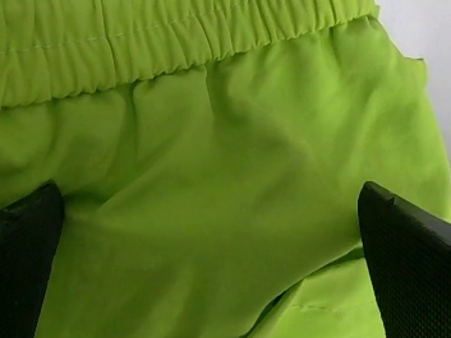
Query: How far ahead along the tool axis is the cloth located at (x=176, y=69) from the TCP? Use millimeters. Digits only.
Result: 32
